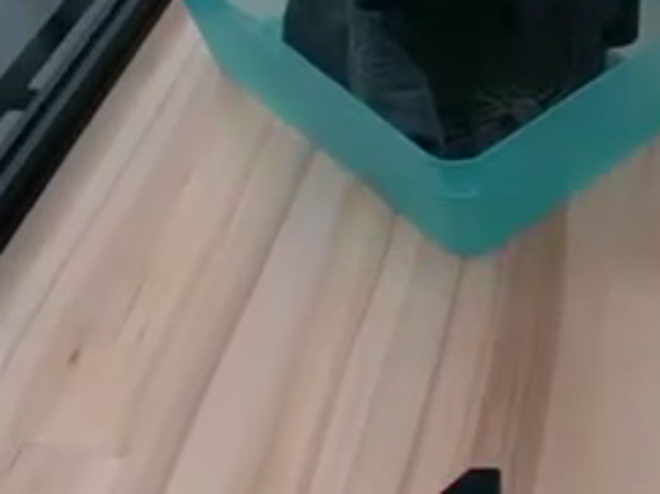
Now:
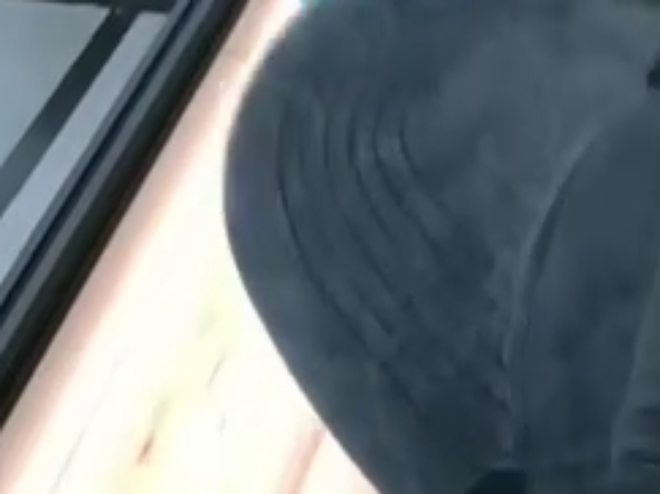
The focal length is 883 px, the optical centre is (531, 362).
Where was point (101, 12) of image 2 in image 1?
out of view
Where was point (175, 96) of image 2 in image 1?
[89, 96]
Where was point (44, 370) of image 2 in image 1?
out of view
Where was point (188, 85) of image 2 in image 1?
[100, 89]
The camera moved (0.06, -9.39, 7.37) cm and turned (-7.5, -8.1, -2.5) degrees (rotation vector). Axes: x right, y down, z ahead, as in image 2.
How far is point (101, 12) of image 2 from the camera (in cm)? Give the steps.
Same point in image 1: out of view, so can't triangulate
Depth ≈ 184.9 cm
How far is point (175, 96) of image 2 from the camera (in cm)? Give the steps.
Same point in image 1: (89, 96)
Lens distortion: small
With the camera's turn undone = (89, 96) rotated by (7.5, 8.1, 2.5) degrees = (233, -33)
Disparity in y = -33 − 96 = -129 px
Pixels from centre = -33 − 362 = -395 px
Depth = (focal length × move down − pixels from centre × move ahead) ÷ disparity = (883 × (-9.39) − (-395) × 7.37) ÷ (-129) = (-8291.37 − (-2911.15)) ÷ (-129) = -5380.22 ÷ (-129) = 41.7 cm
